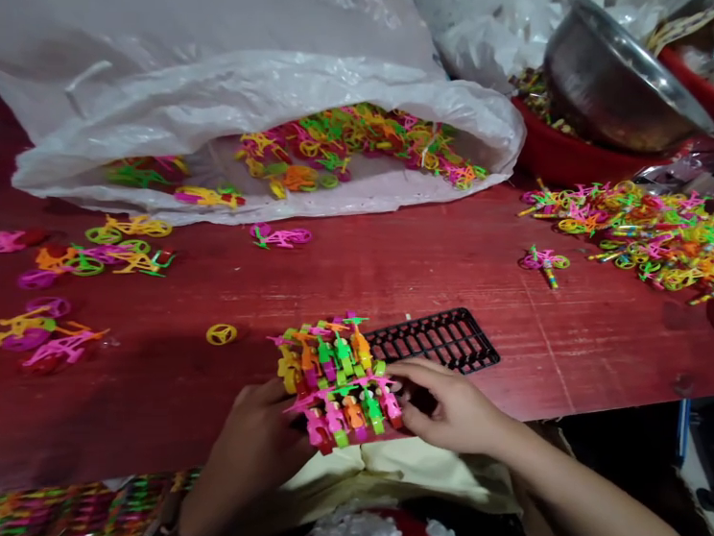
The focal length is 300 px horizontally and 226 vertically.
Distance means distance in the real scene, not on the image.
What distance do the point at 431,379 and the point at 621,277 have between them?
42.3cm

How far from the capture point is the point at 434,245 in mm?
460

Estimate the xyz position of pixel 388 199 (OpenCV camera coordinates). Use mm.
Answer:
(58, -150, 525)

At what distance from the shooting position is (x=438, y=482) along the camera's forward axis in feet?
1.015

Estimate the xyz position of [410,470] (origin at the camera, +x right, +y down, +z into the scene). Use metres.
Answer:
(0.063, 0.326, 0.327)

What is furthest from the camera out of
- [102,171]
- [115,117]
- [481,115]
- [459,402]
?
[102,171]

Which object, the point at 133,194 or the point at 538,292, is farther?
the point at 133,194

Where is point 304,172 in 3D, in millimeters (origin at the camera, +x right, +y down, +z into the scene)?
(-73, -197, 540)

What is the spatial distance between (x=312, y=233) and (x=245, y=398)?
11.43 inches

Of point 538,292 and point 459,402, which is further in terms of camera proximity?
point 538,292

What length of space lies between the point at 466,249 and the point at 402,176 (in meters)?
0.227

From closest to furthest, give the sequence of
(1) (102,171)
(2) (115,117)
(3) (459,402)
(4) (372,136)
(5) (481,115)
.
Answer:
(3) (459,402) < (2) (115,117) < (5) (481,115) < (1) (102,171) < (4) (372,136)

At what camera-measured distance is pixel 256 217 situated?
491mm

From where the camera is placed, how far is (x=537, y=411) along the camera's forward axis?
29.2cm

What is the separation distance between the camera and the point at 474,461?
34.3cm

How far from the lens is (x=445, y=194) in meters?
0.533

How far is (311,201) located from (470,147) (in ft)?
1.220

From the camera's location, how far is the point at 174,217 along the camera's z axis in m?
0.488

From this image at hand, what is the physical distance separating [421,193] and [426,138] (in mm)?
122

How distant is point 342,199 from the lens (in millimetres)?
527

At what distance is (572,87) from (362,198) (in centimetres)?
35.1

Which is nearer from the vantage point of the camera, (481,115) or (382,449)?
(382,449)

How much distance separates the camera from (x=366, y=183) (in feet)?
1.832
